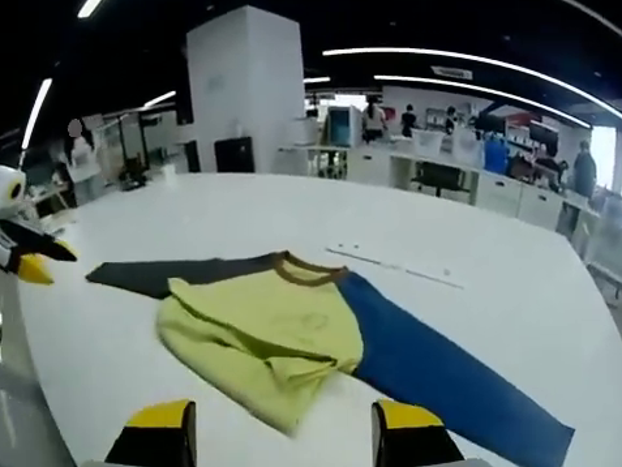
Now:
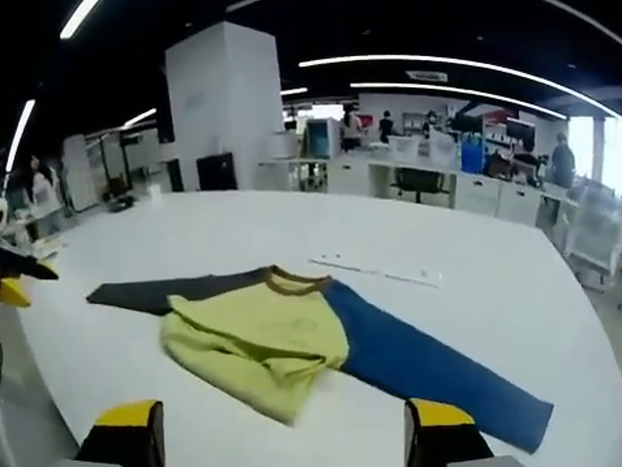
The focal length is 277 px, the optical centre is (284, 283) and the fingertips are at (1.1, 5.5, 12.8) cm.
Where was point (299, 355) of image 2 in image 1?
[306, 355]
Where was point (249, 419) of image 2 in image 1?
[244, 423]
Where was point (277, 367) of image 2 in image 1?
[280, 367]
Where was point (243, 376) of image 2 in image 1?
[241, 374]
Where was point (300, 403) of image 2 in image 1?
[304, 410]
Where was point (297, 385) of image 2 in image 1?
[302, 390]
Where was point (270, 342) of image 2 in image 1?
[275, 338]
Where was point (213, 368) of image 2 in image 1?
[208, 362]
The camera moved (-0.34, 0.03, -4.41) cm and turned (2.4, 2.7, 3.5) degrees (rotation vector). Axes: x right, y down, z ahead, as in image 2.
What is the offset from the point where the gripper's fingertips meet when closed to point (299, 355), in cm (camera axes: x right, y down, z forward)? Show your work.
Match in image 1: (306, 355)
Lens distortion: small
With the camera's turn undone = (306, 355) rotated by (-2.4, -2.7, -3.5) degrees = (298, 366)
Disparity in y = 366 − 355 = 11 px
Pixels from centre = 366 − 283 = 83 px
Depth = (focal length × move down − pixels from centre × move ahead) ÷ disparity = (277 × 0.03 − 83 × (-4.41)) ÷ 11 = (8.31 − (-366.03)) ÷ 11 = 374.34 ÷ 11 = 34.0 cm
Right of the camera ≈ 1.9 cm
Down from the camera ≈ 9.0 cm
From the fingertips = (right, down, depth) − fingertips = (1.9, 9.0, 34.0) − (1.1, 5.5, 12.8) = (0.8, 3.5, 21.2) cm
Would closing now pinch that exact spot? no
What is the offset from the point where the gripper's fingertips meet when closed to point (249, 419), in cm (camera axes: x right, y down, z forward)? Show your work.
Match in image 1: (244, 423)
Lens distortion: large, but it mostly cancels out here
With the camera's turn undone = (244, 423) rotated by (-2.4, -2.7, -3.5) degrees = (239, 442)
Disparity in y = 442 − 419 = 23 px
Pixels from centre = 442 − 283 = 159 px
Depth = (focal length × move down − pixels from centre × move ahead) ÷ disparity = (277 × 0.03 − 159 × (-4.41)) ÷ 23 = (8.31 − (-701.19)) ÷ 23 = 709.5 ÷ 23 = 30.8 cm
Right of the camera ≈ -4.2 cm
Down from the camera ≈ 16.6 cm
From the fingertips = (right, down, depth) − fingertips = (-4.2, 16.6, 30.8) − (1.1, 5.5, 12.8) = (-5.3, 11.1, 18.0) cm
Would closing now pinch that exact spot? no
